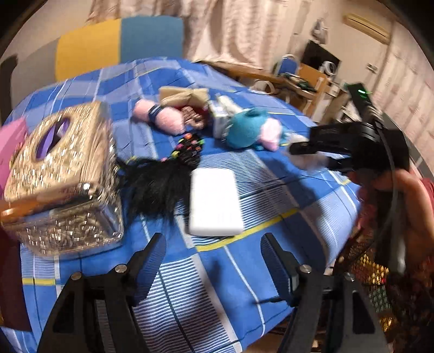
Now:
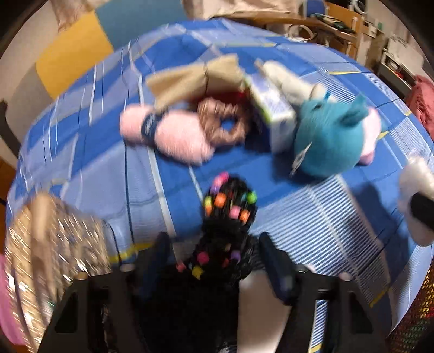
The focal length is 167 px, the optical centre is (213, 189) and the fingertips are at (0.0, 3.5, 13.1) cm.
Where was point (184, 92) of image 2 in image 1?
[177, 99]
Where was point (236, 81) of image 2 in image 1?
[204, 101]
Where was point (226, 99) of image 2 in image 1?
[196, 110]
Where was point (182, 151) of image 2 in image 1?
[169, 125]
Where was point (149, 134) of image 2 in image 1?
[153, 114]
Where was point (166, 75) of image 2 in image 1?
[170, 88]
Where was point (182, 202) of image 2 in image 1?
[164, 147]
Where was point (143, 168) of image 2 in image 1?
[142, 132]
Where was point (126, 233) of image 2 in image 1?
[128, 154]
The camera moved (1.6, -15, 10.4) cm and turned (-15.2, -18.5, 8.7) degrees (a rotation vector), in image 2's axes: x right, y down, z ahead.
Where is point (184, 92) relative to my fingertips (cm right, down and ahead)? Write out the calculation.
Same point in image 1: (177, 99)
Lens distortion: too large to triangulate
Estimated depth ≈ 15.2 cm
Right of the camera ≈ -3.1 cm
Down from the camera ≈ -10.2 cm
From the fingertips = (right, down, depth) − fingertips = (-3.1, -10.2, 15.2) − (0.0, 3.5, 13.1) = (-3.1, -13.7, 2.1) cm
Between the fingers? no
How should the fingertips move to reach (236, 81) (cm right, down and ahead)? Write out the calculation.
Same point in image 1: (204, 101)
Lens distortion: too large to triangulate
Estimated depth ≈ 14.8 cm
Right of the camera ≈ 2.5 cm
Down from the camera ≈ -11.4 cm
From the fingertips = (right, down, depth) − fingertips = (2.5, -11.4, 14.8) − (0.0, 3.5, 13.1) = (2.5, -14.9, 1.7) cm
Between the fingers? no
